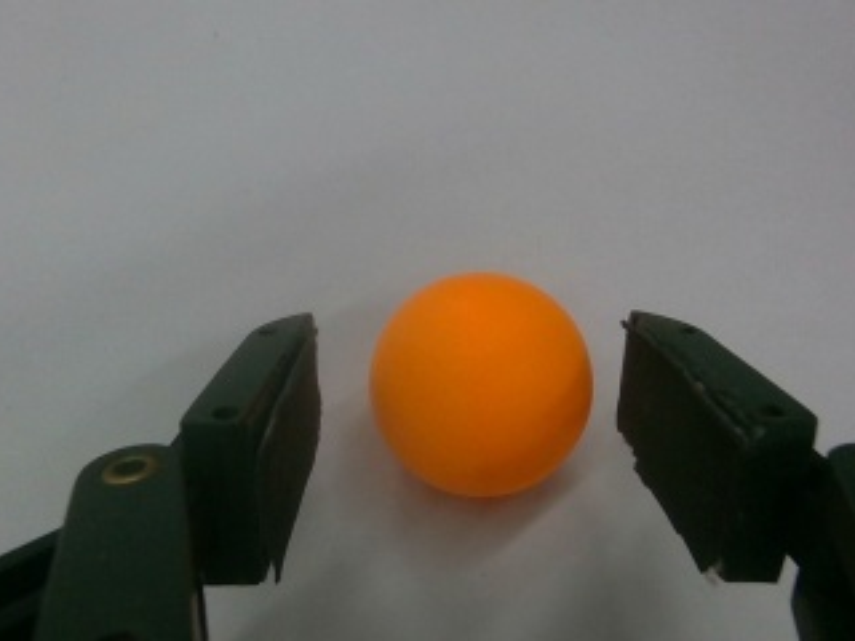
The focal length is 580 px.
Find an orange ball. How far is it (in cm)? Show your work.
Location: (482, 385)
Endpoints: (480, 273), (480, 498)
Apparent size = 498 - 273 = 225 px
Real size ≈ 3.9 cm
Distance from the camera = focal length * real size / apparent size = 580 * 3.9 / 225 = 10.1 cm
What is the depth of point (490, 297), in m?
0.098
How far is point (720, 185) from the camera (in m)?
0.173
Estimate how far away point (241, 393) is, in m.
0.071
